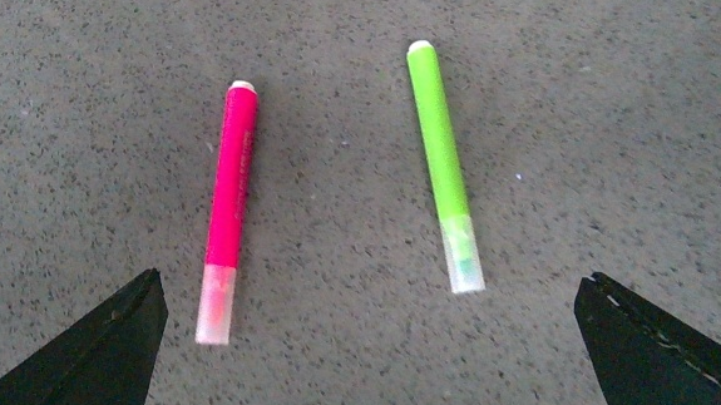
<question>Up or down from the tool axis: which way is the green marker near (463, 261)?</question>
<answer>Down.</answer>
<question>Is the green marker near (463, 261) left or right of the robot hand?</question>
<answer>Right.</answer>
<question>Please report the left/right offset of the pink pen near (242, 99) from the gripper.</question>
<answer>Left by 4.8 cm.</answer>
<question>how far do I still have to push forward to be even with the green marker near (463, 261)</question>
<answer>~10.3 cm.</answer>
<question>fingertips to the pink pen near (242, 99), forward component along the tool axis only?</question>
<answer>~16.6 cm.</answer>
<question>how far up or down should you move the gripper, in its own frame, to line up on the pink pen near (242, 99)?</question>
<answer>Down by 2.6 cm.</answer>
